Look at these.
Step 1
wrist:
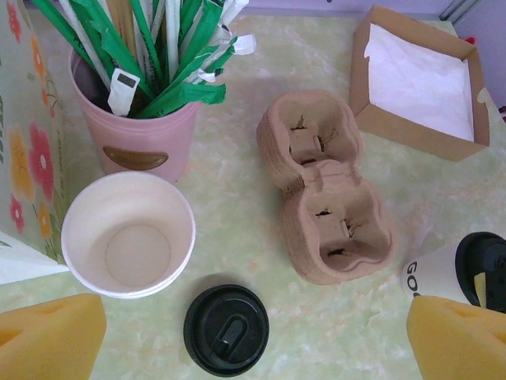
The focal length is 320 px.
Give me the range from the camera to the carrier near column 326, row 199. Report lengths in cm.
about 35 cm
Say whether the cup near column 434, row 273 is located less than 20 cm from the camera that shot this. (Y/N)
N
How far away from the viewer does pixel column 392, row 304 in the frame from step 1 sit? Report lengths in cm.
about 42 cm
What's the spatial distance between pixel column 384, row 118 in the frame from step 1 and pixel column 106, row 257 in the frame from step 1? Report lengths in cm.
about 40 cm
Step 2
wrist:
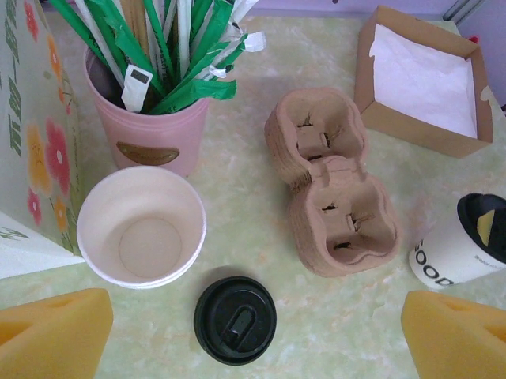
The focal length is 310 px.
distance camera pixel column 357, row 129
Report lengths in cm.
about 37 cm
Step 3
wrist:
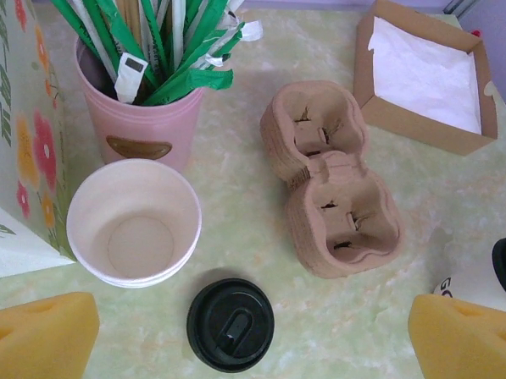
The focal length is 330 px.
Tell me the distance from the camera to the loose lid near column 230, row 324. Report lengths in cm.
about 32 cm
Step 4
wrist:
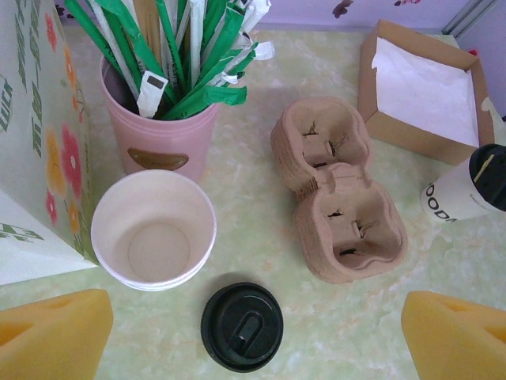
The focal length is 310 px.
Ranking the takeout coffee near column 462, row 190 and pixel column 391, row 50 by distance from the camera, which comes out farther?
pixel column 391, row 50
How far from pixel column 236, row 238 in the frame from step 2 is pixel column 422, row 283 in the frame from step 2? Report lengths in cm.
about 27 cm
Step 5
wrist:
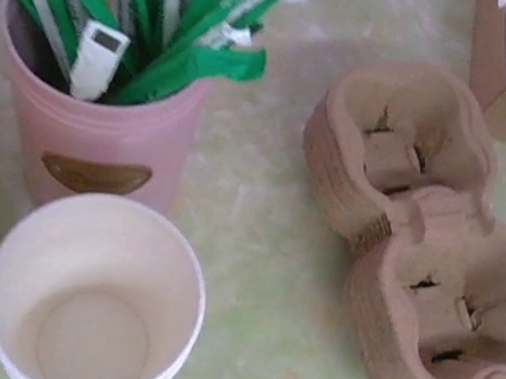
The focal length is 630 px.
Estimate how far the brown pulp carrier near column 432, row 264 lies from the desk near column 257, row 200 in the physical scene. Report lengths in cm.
about 13 cm
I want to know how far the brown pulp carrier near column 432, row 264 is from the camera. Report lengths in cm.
about 38 cm
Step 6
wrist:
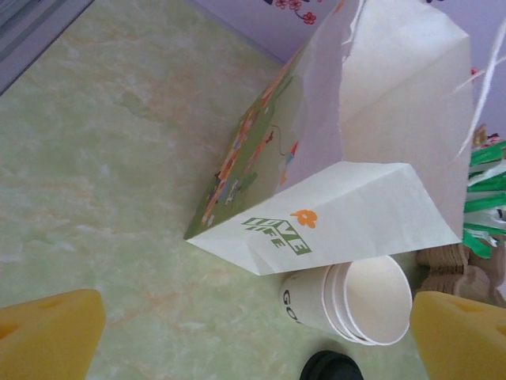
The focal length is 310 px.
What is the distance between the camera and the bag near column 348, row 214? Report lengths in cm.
about 23 cm
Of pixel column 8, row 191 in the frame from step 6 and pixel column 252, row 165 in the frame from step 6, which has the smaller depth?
pixel column 252, row 165 in the frame from step 6
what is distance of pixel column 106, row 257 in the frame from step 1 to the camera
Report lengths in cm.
about 31 cm
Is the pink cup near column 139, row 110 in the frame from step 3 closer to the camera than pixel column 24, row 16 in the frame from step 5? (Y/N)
Y
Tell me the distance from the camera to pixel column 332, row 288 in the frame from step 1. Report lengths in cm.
about 40 cm
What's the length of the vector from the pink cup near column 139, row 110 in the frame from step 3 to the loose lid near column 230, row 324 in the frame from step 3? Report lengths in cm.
about 21 cm
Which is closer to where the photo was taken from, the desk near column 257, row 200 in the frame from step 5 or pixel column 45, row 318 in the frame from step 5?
pixel column 45, row 318 in the frame from step 5
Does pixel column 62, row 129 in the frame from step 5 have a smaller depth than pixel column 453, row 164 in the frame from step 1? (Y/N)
Y
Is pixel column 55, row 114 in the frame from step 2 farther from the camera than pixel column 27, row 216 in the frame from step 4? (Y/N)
Y
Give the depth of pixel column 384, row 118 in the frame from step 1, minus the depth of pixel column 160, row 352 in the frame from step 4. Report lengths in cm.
15 cm
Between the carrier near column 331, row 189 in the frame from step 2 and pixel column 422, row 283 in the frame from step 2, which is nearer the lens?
the carrier near column 331, row 189 in the frame from step 2
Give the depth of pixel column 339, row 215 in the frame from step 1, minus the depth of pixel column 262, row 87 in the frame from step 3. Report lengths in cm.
-10 cm
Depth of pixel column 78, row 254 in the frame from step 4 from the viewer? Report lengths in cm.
about 27 cm
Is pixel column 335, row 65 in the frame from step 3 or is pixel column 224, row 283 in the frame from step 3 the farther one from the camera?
pixel column 335, row 65 in the frame from step 3
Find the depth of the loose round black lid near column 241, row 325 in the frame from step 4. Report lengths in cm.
about 32 cm
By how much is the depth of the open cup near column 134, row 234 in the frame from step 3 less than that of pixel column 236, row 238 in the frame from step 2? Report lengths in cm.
6 cm
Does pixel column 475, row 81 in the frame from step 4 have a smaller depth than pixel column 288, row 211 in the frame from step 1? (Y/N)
N
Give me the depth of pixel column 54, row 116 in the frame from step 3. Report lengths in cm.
about 32 cm
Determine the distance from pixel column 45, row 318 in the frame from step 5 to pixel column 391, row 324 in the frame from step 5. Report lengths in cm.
about 19 cm
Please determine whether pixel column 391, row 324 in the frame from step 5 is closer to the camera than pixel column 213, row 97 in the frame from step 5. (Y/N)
Y
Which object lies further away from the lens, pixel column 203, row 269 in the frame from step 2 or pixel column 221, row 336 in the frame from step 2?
pixel column 203, row 269 in the frame from step 2
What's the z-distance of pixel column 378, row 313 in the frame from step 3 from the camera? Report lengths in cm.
about 40 cm
